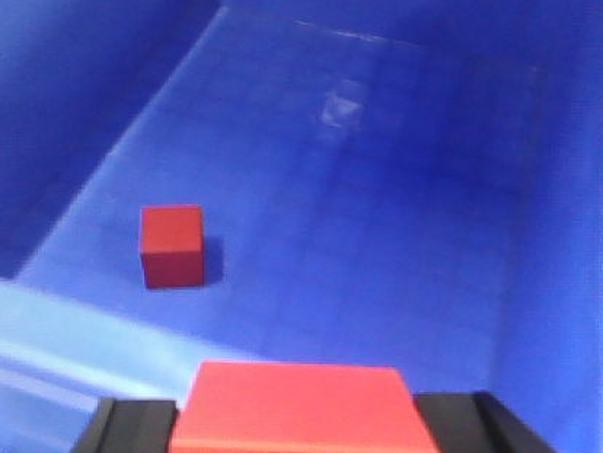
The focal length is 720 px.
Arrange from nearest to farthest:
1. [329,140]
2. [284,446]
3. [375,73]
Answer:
[284,446], [329,140], [375,73]

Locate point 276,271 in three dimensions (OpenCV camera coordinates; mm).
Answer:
(-16, 28, 443)

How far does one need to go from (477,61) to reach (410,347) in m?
0.299

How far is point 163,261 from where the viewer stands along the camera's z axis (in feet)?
1.345

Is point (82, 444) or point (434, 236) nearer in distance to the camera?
point (82, 444)

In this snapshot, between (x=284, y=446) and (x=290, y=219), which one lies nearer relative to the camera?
(x=284, y=446)

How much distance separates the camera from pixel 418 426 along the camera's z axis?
0.096m

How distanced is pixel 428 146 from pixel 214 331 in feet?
0.730

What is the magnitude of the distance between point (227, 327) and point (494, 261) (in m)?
0.173

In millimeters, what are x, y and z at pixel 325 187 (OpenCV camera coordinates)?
(17, -27, 498)

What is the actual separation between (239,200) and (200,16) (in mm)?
226

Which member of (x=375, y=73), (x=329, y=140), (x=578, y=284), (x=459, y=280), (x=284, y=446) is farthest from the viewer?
(x=375, y=73)

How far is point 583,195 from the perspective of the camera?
1.000ft

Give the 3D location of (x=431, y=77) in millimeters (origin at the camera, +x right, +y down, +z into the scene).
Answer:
(106, -121, 589)

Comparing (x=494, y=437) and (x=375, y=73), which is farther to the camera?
(x=375, y=73)

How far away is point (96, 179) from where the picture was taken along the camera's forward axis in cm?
48.8

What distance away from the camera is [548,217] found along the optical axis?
14.88 inches

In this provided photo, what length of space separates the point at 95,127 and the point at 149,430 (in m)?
0.450

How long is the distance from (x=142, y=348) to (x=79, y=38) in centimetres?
33.7

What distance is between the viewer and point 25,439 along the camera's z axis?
0.307 metres

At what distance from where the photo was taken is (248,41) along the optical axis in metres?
0.616

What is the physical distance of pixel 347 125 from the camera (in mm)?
544

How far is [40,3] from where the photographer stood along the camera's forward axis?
0.440m
